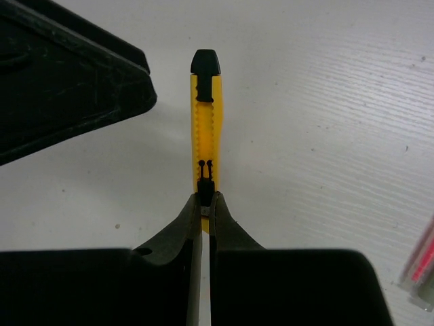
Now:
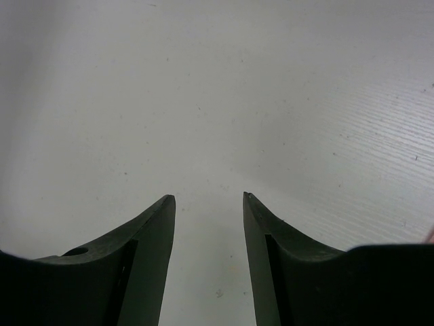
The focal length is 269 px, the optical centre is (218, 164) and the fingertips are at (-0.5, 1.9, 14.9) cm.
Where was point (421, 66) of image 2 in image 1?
[407, 36]
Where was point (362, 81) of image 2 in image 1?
[339, 58]
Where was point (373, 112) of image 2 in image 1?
[355, 96]
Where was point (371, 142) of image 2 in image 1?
[354, 133]
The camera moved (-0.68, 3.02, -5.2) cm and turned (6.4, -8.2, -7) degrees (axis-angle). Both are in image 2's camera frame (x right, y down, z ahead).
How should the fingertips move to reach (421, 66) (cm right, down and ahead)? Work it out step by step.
Match in image 1: (407, 36)
Lens distortion: small
Without the rotation = (407, 36) rotated by (-6.4, 8.2, 7) degrees = (475, 86)
Parallax in x = 475 - 421 = 54 px
Pixels from centre = 475 - 218 = 257 px
Depth = (focal length * move right - pixels from centre * move ahead) / parallax = (269 * (-0.68) - 257 * (-5.2)) / 54 = (-182.92 - (-1336.4)) / 54 = 1153.48 / 54 = 21.4 cm
Right of the camera ≈ 16.4 cm
Down from the camera ≈ -7.9 cm
From the fingertips = (right, down, depth) - fingertips = (16.4, -7.9, 21.4) - (-0.5, 1.9, 14.9) = (16.9, -9.8, 6.5) cm
Between the fingers? no
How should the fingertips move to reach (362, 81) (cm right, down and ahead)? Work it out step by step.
Match in image 1: (339, 58)
Lens distortion: small
Without the rotation = (339, 58) rotated by (-6.4, 8.2, 7) degrees = (395, 103)
Parallax in x = 395 - 362 = 33 px
Pixels from centre = 395 - 218 = 177 px
Depth = (focal length * move right - pixels from centre * move ahead) / parallax = (269 * (-0.68) - 177 * (-5.2)) / 33 = (-182.92 - (-920.4)) / 33 = 737.48 / 33 = 22.3 cm
Right of the camera ≈ 12.1 cm
Down from the camera ≈ -7.0 cm
From the fingertips = (right, down, depth) - fingertips = (12.1, -7.0, 22.3) - (-0.5, 1.9, 14.9) = (12.6, -8.9, 7.4) cm
Between the fingers? no
